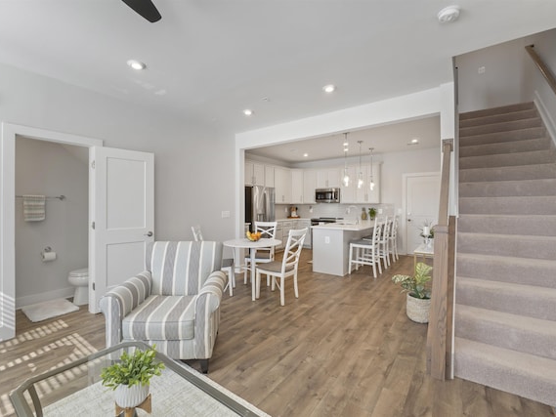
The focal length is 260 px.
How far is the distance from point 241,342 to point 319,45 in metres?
2.77

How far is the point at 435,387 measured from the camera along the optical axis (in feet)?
6.05

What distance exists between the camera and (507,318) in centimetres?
211

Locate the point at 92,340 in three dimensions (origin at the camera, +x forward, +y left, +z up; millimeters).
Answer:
(2387, 1770, -1254)

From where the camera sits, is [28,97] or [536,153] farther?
[536,153]

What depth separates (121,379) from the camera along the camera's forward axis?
99cm

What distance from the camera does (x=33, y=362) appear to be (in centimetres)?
203

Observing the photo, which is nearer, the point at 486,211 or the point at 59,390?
the point at 59,390

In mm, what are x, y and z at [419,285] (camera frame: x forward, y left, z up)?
(2946, -1562, -854)

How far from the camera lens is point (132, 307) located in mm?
1997

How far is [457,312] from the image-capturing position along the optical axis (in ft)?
7.33

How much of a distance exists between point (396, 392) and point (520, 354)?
0.96 meters

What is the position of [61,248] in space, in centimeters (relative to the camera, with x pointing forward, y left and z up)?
(354, 308, -57)

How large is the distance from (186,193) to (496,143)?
15.2 ft

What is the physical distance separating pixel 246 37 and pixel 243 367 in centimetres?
269

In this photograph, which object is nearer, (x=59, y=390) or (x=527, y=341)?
(x=59, y=390)

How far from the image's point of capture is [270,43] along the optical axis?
2.27m

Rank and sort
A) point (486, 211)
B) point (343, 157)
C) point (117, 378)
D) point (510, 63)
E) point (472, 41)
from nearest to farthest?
point (117, 378) < point (472, 41) < point (486, 211) < point (510, 63) < point (343, 157)

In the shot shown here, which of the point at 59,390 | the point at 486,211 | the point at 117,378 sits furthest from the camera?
the point at 486,211

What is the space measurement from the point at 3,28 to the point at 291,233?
3.25 metres

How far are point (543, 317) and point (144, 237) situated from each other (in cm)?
413

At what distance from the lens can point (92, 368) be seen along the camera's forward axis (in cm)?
141

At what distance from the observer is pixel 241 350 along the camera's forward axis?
88.3 inches
